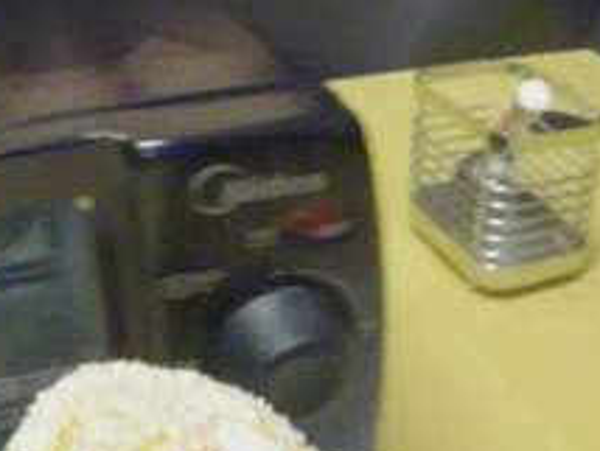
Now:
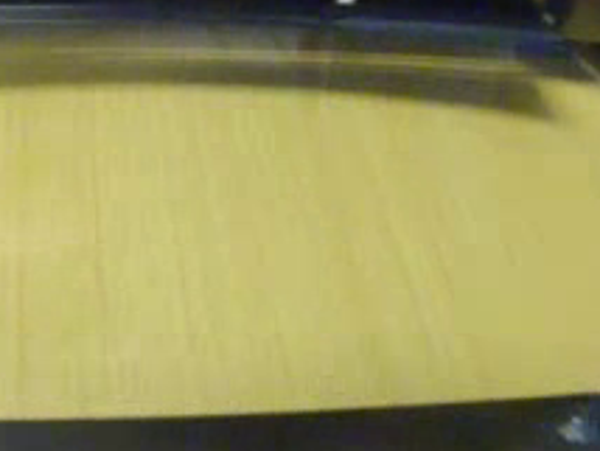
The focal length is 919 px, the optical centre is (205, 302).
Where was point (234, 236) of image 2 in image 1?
out of view
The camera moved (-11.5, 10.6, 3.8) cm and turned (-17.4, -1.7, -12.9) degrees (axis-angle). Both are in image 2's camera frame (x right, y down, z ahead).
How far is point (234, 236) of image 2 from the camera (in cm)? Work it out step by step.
In image 1: out of view, so can't triangulate
Depth ≈ 22.6 cm
